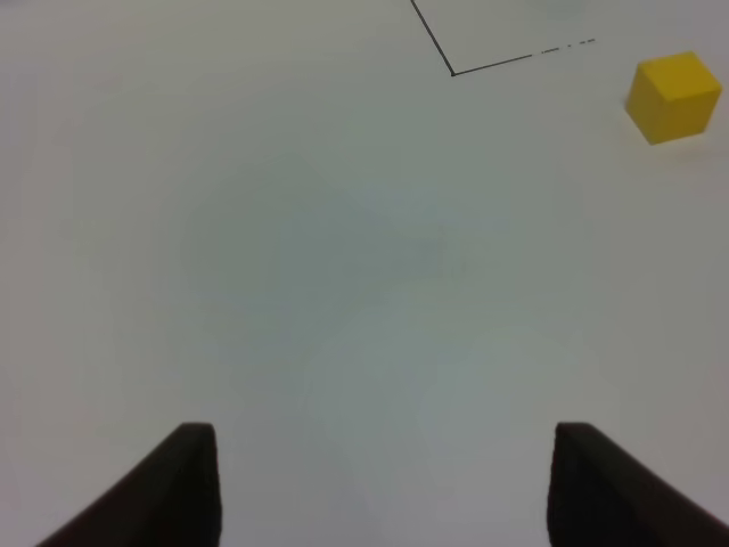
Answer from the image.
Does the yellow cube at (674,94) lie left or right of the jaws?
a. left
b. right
b. right
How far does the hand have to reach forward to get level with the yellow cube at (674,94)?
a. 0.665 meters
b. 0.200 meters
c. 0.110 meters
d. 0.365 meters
d. 0.365 meters
